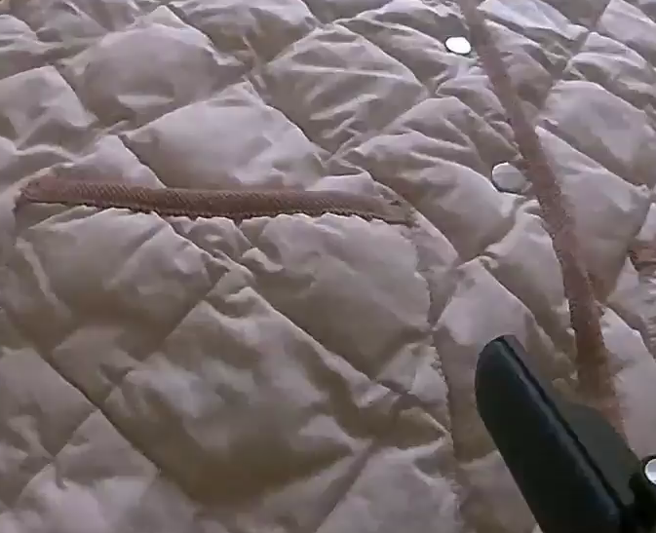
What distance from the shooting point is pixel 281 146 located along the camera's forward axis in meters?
0.235

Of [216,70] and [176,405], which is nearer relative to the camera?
[176,405]

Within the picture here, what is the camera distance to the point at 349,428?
17.2cm

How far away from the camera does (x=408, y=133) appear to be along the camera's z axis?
250 millimetres

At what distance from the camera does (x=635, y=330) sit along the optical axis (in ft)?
0.704

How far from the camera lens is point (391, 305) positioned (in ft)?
0.631

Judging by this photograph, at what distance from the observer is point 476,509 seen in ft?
0.548

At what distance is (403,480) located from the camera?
167 millimetres

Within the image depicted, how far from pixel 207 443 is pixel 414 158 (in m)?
0.139

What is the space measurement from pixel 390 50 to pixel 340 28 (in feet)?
0.096

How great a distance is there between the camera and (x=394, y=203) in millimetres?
224

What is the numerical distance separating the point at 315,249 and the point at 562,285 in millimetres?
97

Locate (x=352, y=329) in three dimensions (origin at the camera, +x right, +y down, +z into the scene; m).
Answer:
(0.008, 0.020, 0.186)

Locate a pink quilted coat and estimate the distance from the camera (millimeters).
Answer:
[228, 184], 215 millimeters

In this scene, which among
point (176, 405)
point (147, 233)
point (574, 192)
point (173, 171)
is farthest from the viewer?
point (574, 192)

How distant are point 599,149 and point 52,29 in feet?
0.911

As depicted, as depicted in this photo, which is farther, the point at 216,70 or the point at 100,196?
the point at 216,70

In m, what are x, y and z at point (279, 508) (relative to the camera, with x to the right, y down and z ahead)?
(-0.011, 0.068, 0.160)
